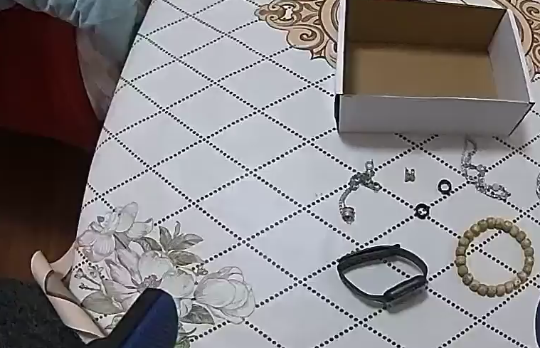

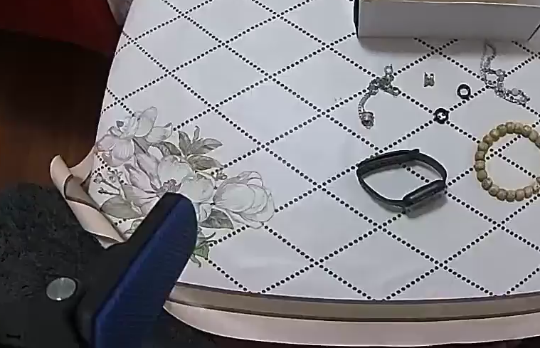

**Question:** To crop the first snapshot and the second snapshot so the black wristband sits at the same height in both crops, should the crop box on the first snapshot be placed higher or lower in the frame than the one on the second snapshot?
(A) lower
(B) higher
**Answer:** A

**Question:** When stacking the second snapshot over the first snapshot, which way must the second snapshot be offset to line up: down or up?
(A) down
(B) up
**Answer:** A

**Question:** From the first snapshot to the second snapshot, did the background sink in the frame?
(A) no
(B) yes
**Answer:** A

